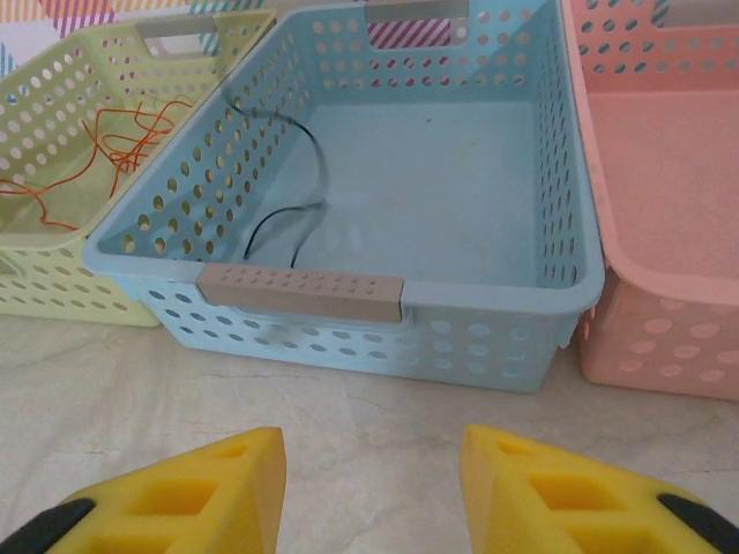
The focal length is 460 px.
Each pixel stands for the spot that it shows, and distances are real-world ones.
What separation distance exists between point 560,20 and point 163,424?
33.2 centimetres

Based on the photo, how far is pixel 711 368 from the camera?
17.4cm

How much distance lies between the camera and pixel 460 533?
0.583ft

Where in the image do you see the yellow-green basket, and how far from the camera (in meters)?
(69, 289), 0.247 meters

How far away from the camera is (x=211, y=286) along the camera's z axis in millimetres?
172

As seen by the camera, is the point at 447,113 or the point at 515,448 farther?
the point at 447,113

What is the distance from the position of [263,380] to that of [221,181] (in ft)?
0.42

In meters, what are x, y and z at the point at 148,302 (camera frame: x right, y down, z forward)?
(-0.105, 0.012, 0.221)

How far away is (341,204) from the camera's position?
0.32m

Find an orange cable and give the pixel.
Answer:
(135,154)

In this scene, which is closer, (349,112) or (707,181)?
(707,181)

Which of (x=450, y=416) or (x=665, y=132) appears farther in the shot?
(x=665, y=132)

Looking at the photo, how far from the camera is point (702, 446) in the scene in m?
0.18

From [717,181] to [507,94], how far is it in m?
0.17

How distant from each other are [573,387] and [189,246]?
0.707ft

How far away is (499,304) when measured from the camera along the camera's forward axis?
14.7 centimetres

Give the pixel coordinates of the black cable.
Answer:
(316, 144)

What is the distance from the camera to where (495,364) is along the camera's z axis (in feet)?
0.63

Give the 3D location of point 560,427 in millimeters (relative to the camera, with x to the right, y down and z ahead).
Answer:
(87, 66, 199)

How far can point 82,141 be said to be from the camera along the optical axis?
0.43 meters
